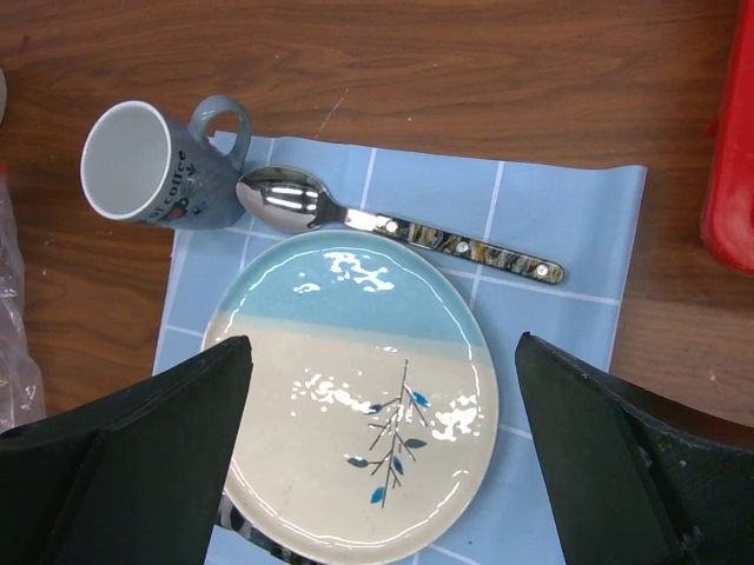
The distance between the lens and the mug is 11 inches.
